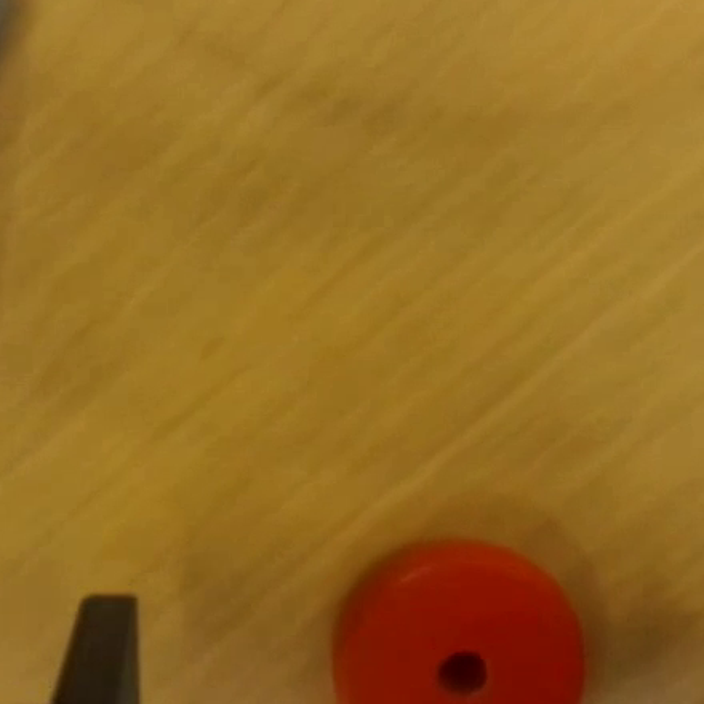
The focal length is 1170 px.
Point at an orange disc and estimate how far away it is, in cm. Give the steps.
Location: (431, 629)
Edges: (333, 661), (589, 661)
Apparent span = 589 - 333 = 256 px
Real span ≈ 3.7 cm
Depth = focal length × real span / apparent span = 1170 × 3.7 / 256 = 16.9 cm
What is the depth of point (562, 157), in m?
0.159
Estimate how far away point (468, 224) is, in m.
0.161
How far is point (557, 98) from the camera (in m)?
0.156
